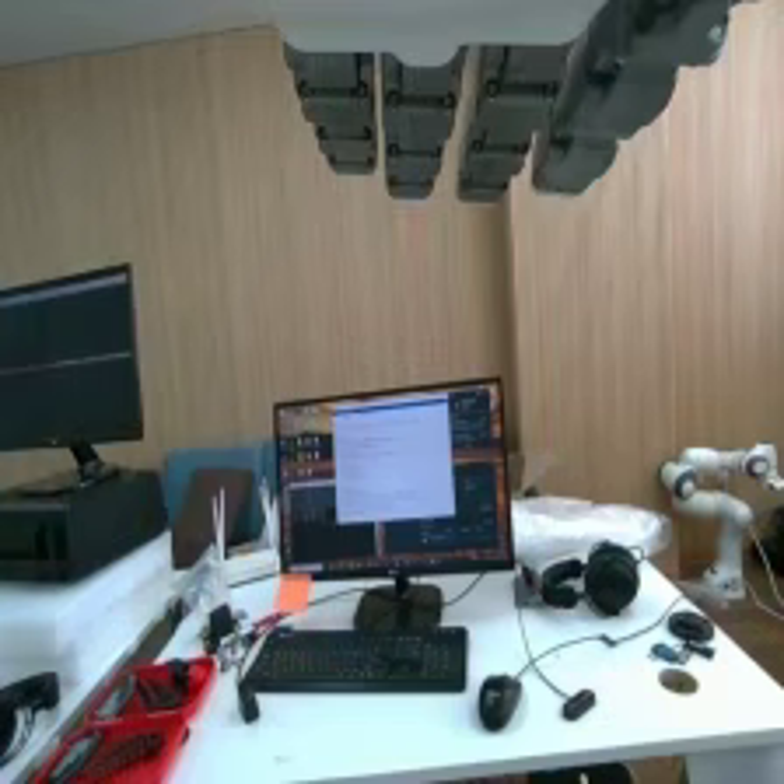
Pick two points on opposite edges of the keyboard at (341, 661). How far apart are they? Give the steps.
Actual size ≈ 42.6 cm
Edges: (253, 663), (463, 659)
Size in pixels = √((463 − 253)² + (663 − 659)²) = 210 px
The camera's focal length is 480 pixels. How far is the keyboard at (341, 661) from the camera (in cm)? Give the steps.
Depth = focal length × actual size / size in pixels = 480 × 42.6 / 210 = 97.4 cm
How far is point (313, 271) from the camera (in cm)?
269.4
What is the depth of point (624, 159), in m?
2.441
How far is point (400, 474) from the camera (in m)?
1.086
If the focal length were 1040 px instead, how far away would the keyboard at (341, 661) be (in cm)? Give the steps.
Depth = focal length × actual size / size in pixels = 1040 × 42.6 / 210 = 211.0 cm
